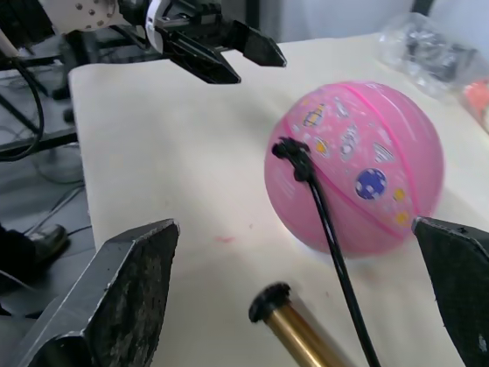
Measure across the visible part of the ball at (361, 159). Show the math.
Physical size ≈ 15.5 cm
Opposite edges: (290, 229), (417, 106)
Size in pixels = √((417 − 290)² + (229 − 106)²) = 177 px
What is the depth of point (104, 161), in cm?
46.5
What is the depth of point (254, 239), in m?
0.385
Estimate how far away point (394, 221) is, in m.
0.279
